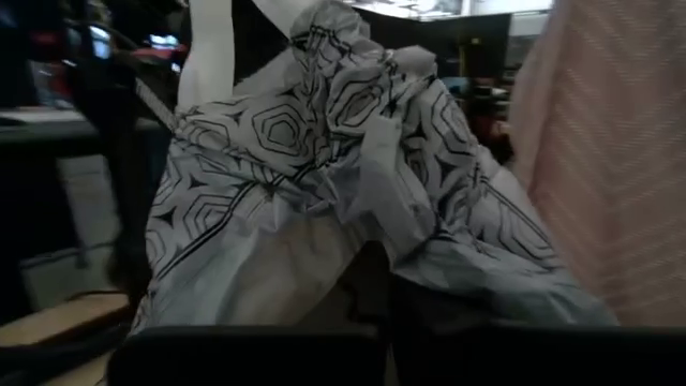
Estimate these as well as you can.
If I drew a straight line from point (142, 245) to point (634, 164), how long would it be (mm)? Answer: 1106 millimetres
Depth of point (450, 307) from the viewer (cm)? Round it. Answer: 6 centimetres
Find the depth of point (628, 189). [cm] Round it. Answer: 89 centimetres
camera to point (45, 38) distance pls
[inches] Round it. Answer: 30 inches
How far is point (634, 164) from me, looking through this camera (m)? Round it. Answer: 0.87 metres
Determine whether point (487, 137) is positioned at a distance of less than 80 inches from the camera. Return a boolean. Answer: false
